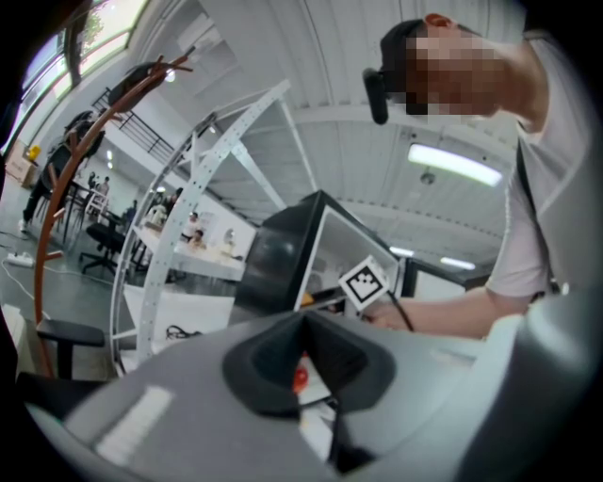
<question>How much farther into the scene does the spot at pixel (366, 256) lie than the spot at pixel (289, 209)? Report lengths in centimetres. Just the number.</question>
<answer>10.3</answer>
<question>depth of the spot at pixel (201, 158)
Report lengths in centimetres. Just the number.</question>
<answer>48.2</answer>
<question>Which is farther from the spot the photo was taken from, the spot at pixel (274, 173) or the spot at pixel (227, 169)?</question>
<answer>spot at pixel (274, 173)</answer>
<question>For the log: distance between the spot at pixel (227, 169) and the spot at pixel (180, 265)? Report lengths in centimetres. Just the number.</question>
<answer>43.5</answer>
